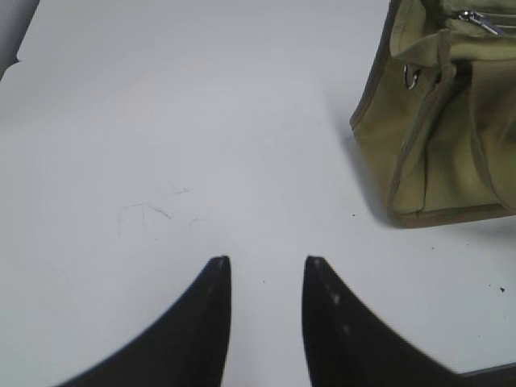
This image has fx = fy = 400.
### Tell me whether the zipper seen at (472, 16) is left or right of the end effector.
right

### on the wrist cam picture how far up or down is the zipper seen at (472, 16) from where the fingers aim
In centimeters, please.
8.4 up

